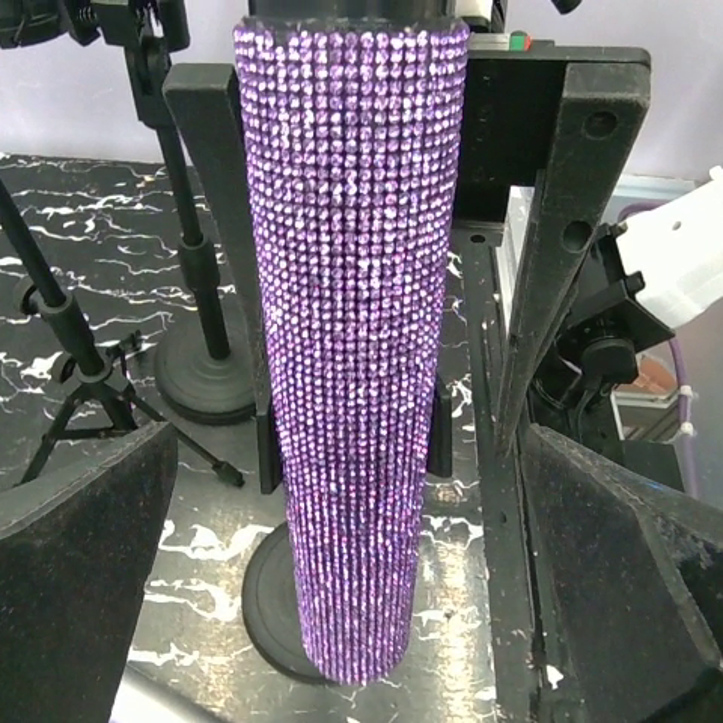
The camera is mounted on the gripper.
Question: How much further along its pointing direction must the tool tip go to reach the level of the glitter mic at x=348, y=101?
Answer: 0.014 m

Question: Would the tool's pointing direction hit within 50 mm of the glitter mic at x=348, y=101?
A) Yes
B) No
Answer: B)

